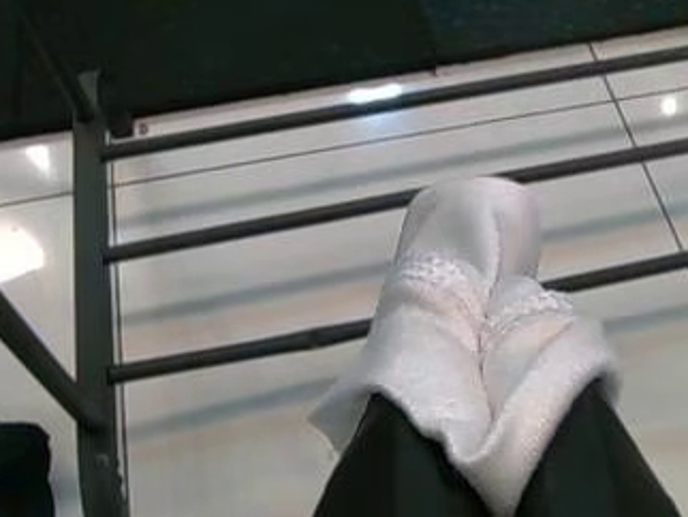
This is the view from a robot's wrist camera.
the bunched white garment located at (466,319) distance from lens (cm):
9
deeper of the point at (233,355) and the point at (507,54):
point at (507,54)
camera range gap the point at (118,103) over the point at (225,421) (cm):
12
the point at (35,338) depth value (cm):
52
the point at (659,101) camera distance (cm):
92
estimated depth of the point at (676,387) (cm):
76
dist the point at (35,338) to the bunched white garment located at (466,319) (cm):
47
